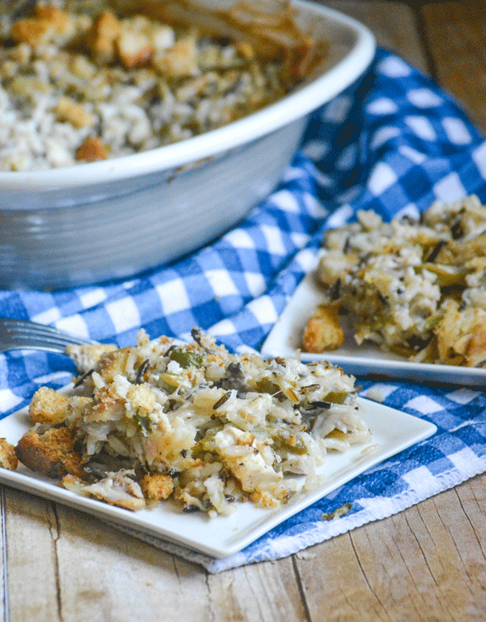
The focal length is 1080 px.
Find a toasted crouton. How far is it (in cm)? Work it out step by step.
Location: (49, 452)
Edges: (18, 442), (81, 464)
Apparent size = sqrt((81 - 18)^2 + (464 - 442)^2) = 67 px
True size: about 2.4 cm
Distance from the camera = focal length * true size / apparent size = 1080 * 2.4 / 67 = 38.7 cm
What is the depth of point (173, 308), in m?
0.511
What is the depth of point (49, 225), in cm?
47.1
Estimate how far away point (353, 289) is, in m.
0.491
